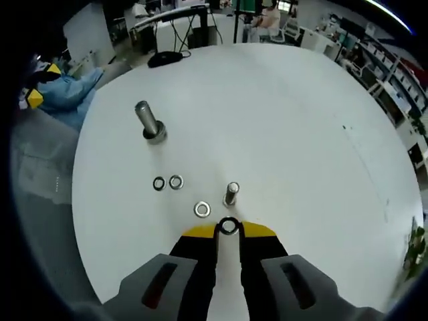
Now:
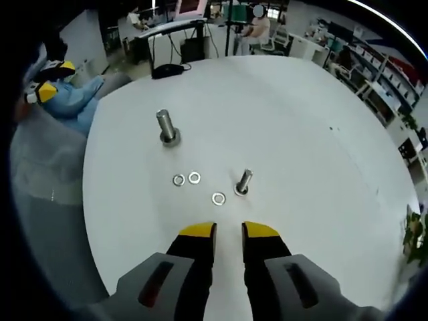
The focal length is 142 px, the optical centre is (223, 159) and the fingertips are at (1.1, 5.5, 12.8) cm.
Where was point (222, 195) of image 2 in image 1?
[206, 205]
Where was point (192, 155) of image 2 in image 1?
[177, 154]
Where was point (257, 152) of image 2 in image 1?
[253, 151]
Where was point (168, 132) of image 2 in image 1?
[150, 127]
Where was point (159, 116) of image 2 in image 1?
[137, 109]
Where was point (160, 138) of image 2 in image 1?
[143, 133]
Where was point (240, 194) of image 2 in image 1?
[227, 205]
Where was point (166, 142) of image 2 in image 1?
[149, 138]
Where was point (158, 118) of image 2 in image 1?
[136, 110]
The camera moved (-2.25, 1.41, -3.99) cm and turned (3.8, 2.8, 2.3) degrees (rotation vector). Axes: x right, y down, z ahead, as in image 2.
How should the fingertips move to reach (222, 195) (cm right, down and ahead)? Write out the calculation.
Same point in image 1: (206, 205)
Lens distortion: small
Corrected for the turn = (206, 205) rotated by (-3.8, -2.8, -2.3) degrees = (201, 217)
Parallax in y = 217 - 195 = 22 px
Pixels from centre = 217 - 159 = 58 px
Depth = (focal length * move down - pixels from centre * move ahead) / parallax = (142 * 1.41 - 58 * (-3.99)) / 22 = (200.22 - (-231.42)) / 22 = 431.64 / 22 = 19.6 cm
Right of the camera ~ -0.3 cm
Down from the camera ~ 5.0 cm
Offset = (right, down, depth) - fingertips = (-0.3, 5.0, 19.6) - (1.1, 5.5, 12.8) = (-1.4, -0.5, 6.8) cm
Would closing now pinch that exact spot? no
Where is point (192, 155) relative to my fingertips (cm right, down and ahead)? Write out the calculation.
Same point in image 1: (177, 154)
Lens distortion: small
Corrected for the turn = (177, 154) rotated by (-3.8, -2.8, -2.3) degrees = (169, 165)
Parallax in x = 169 - 192 = -23 px
Pixels from centre = 169 - 223 = -54 px
Depth = (focal length * move right - pixels from centre * move ahead) / parallax = (142 * (-2.25) - (-54) * (-3.99)) / (-23) = (-319.5 - 215.46) / (-23) = -534.96 / (-23) = 23.3 cm
Right of the camera ~ -5.3 cm
Down from the camera ~ -0.7 cm
Offset = (right, down, depth) - fingertips = (-5.3, -0.7, 23.3) - (1.1, 5.5, 12.8) = (-6.4, -6.2, 10.5) cm
Would closing now pinch that exact spot? no
